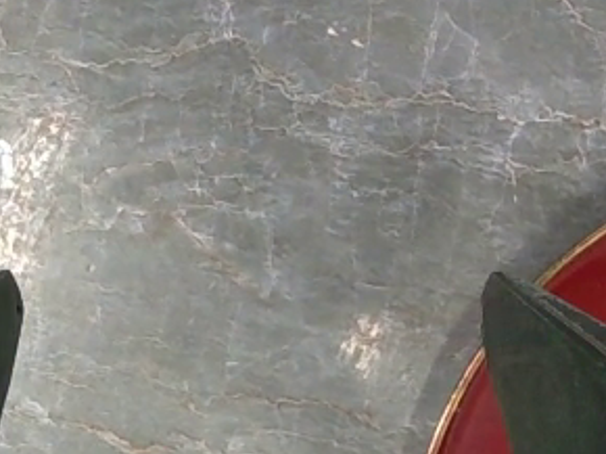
Measured from the camera, the point at (268, 7) is 31 centimetres away.
Relative to the camera, the point at (487, 38) sits at a depth of 31 centimetres.
The depth of the point at (55, 316) is 31 centimetres.
The point at (124, 427) is at a depth of 32 centimetres.
Looking through the camera, the point at (1, 201) is about 31 centimetres away.
The estimated depth of the point at (393, 360) from the camera is 31 centimetres.
The camera depth at the point at (97, 132) is 31 centimetres.
